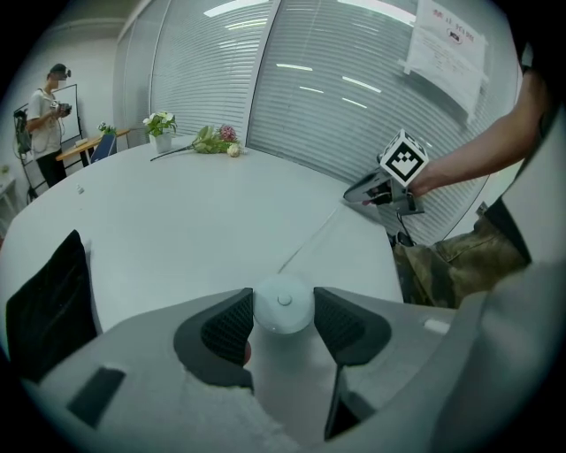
Is the thin white tape near (323,226) further away from the camera than the white round tape measure case near (283,306)? Answer in JSON.
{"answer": true}
Give me the difference in range between the spot at (378,236) and the spot at (274,248), the first being farther. Answer in cm. Answer in JSON.
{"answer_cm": 7.6}
Estimate the distance between the camera and the spot at (200,286). Answer in cm. Answer in JSON.
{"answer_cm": 11.7}
From the camera's point of view, which is nearer: the spot at (381,234) or the spot at (376,270)? Answer in JSON.
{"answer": "spot at (376,270)"}
Tell which is farther away: the spot at (350,268) or the spot at (270,142). Answer in JSON.
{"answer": "spot at (270,142)"}
Distance, the thin white tape near (323,226) to the spot at (350,268) in cm? Answer in JSON.
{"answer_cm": 8.9}
